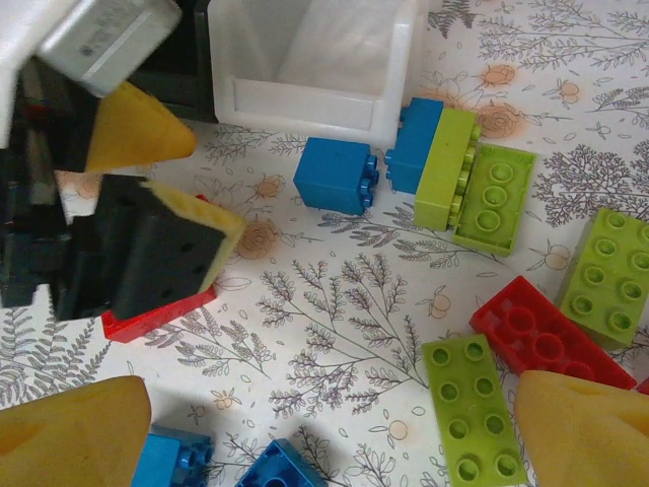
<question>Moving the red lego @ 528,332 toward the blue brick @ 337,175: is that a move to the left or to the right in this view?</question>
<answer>left</answer>
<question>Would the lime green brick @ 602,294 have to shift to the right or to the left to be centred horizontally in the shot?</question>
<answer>left</answer>
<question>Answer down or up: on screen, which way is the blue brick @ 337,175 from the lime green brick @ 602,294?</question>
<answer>up</answer>
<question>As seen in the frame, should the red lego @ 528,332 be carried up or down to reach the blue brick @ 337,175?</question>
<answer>up</answer>
